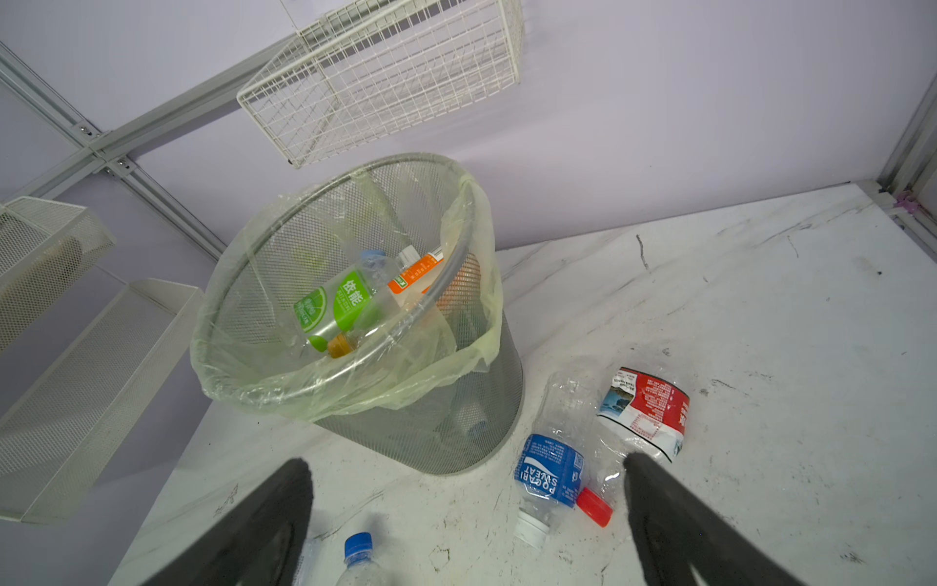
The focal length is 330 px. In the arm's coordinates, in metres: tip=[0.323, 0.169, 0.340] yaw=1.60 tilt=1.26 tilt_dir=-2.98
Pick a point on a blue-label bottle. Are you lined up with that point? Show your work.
Blue-label bottle: pixel (549, 471)
Going straight down, the gripper lands at: (592, 583)
Gap right in the image ≈ -0.014 m
Gap up in the image ≈ 0.074 m
Image right, in the arm's axes = (cos(yaw), sin(yaw)) = (cos(1.60), sin(1.60)) = (-0.029, 1.000)
Image up, in the arm's axes = (-sin(yaw), cos(yaw)) = (-1.000, -0.029)
Move = gap right * image right + gap up * image up = -0.014 * (-0.029, 1.000) + 0.074 * (-1.000, -0.029) = (-0.074, -0.016) m
New position = tip + move = (0.323, 0.169) + (-0.074, -0.016) = (0.249, 0.153) m
Distance to move = sqrt((-0.074)^2 + (-0.016)^2) = 0.076 m
Lined up (within 0.02 m)? 0.076 >= 0.02, so no
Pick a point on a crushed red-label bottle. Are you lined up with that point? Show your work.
Crushed red-label bottle: pixel (644, 411)
Going straight down, the gripper lands at: (592, 583)
Gap right in the image ≈ 0.091 m
Gap up in the image ≈ 0.124 m
Image right, in the arm's axes = (cos(yaw), sin(yaw)) = (cos(1.60), sin(1.60)) = (-0.029, 1.000)
Image up, in the arm's axes = (-sin(yaw), cos(yaw)) = (-1.000, -0.029)
Move = gap right * image right + gap up * image up = 0.091 * (-0.029, 1.000) + 0.124 * (-1.000, -0.029) = (-0.127, 0.087) m
New position = tip + move = (0.323, 0.169) + (-0.127, 0.087) = (0.196, 0.256) m
Distance to move = sqrt((-0.127)^2 + 0.087^2) = 0.154 m
Lined up (within 0.02 m)? 0.154 >= 0.02, so no
